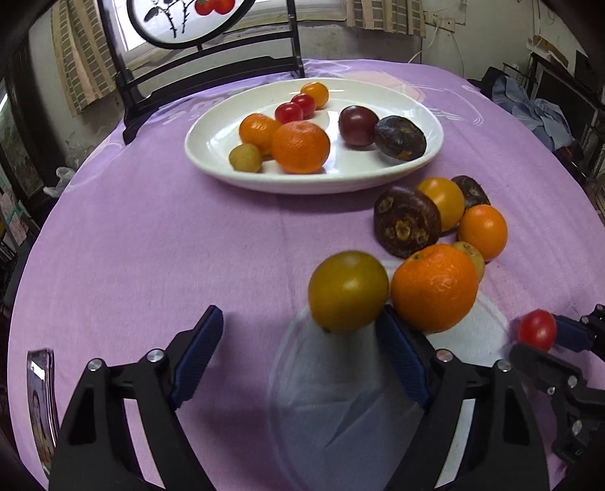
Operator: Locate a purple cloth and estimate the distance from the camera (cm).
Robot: 151,246, 16.0 centimeters
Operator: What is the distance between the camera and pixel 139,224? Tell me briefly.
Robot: It's 17.5 centimeters away.
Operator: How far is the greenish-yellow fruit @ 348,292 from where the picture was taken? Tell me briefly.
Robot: It's 9.4 centimeters away.
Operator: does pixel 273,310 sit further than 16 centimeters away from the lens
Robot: No.
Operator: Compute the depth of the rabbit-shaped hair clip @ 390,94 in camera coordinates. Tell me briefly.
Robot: I don't see the rabbit-shaped hair clip anywhere in the frame.
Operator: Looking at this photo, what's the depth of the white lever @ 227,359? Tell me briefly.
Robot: The camera can't see the white lever from here.
